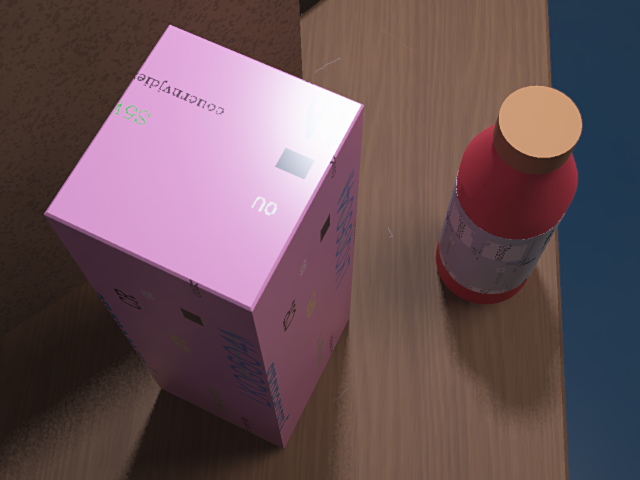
what is the distance from camera to point <6, 206> minus the distance to the box at <221, 228>
Answer in centimeters.
Answer:
Close to 11.1 cm.
Does point <577, 205> lie farther from the camera than the bottle at <509, 196>?
Answer:
yes
depth check: point <535, 419> vs point <149, 93>, which is farther
Answer:
I think point <535, 419>.
How much farther from the viewer is point <559, 200> than point <237, 240>, in centimeters?
Answer:
by 11.0 cm
